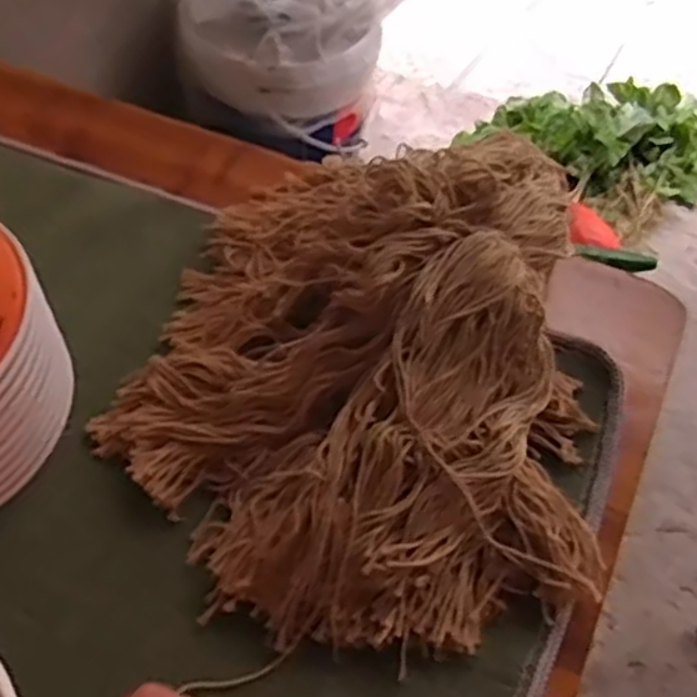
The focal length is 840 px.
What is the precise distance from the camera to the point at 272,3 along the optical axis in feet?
3.80

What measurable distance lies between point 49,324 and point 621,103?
1.29 metres

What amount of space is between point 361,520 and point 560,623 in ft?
0.35

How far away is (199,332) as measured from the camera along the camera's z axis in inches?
18.67

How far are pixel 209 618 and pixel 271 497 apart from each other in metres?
0.06

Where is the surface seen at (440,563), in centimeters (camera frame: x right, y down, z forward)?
(4.1, 9.7, 37.5)

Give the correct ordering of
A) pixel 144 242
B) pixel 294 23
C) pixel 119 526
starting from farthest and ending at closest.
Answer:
pixel 294 23 → pixel 144 242 → pixel 119 526

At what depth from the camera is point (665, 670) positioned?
3.407 feet

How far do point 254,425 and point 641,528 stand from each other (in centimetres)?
90.8

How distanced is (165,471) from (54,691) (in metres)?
0.11

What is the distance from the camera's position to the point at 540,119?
148.3cm

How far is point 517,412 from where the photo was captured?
40.1 cm

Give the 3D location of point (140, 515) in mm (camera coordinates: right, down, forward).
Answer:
(-102, 82, 421)

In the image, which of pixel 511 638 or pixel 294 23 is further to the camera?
pixel 294 23

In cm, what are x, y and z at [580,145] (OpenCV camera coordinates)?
(41.3, -36.1, 147.4)

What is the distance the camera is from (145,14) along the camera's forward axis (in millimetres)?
1278

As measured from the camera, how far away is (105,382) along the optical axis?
1.520ft

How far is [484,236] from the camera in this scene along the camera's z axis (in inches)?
16.28

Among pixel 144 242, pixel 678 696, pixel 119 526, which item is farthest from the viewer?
pixel 678 696

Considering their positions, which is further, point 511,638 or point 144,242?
point 144,242

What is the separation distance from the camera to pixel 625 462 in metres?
0.44

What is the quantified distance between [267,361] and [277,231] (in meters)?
0.09

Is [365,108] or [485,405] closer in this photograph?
[485,405]
